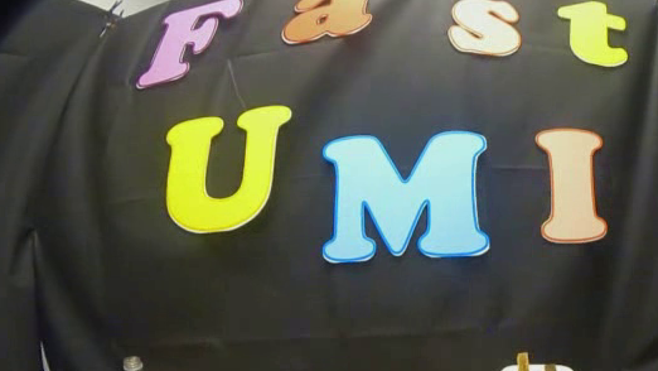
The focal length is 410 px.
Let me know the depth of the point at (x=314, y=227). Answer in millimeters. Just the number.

912

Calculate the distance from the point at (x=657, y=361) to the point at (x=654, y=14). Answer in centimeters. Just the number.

123.7

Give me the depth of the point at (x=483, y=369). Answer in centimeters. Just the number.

77.5

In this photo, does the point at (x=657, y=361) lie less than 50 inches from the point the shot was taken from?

Yes.

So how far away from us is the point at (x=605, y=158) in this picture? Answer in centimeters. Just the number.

82.6

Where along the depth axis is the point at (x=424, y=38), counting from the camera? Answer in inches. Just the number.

38.9

